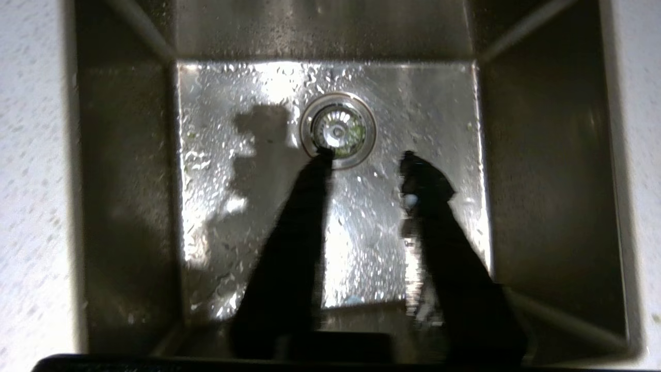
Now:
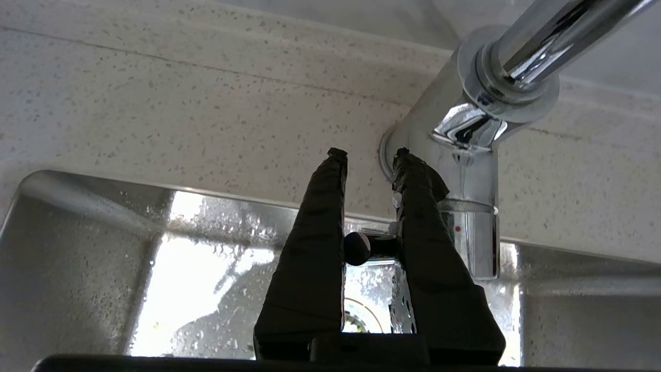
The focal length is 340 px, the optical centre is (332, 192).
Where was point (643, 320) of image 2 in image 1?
[534, 46]
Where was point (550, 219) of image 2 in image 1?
out of view
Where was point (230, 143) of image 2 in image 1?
out of view
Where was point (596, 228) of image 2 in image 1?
out of view
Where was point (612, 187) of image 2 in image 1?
out of view
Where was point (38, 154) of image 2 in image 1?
out of view
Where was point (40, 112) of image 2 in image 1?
out of view
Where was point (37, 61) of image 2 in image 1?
out of view
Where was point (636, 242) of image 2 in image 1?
out of view
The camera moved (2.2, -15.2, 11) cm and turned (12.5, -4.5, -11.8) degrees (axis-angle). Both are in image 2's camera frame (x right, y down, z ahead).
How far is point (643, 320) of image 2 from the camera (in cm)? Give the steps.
Match in image 1: (534, 46)
Lens distortion: small
Corrected for the turn = (534, 46) rotated by (-12.5, 4.5, 11.8) degrees = (578, 168)
Parallax in y = 168 - 320 = -152 px
Pixels from centre = 168 - 192 = -24 px
Depth = (focal length * move down - pixels from centre * move ahead) / parallax = (340 * (-15.2) - (-24) * 11) / (-152) = (-5168 - (-264)) / (-152) = -4904 / (-152) = 32.3 cm
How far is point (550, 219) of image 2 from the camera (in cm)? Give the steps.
Match in image 1: out of view, so can't triangulate
Depth by eye ≈ 26.4 cm
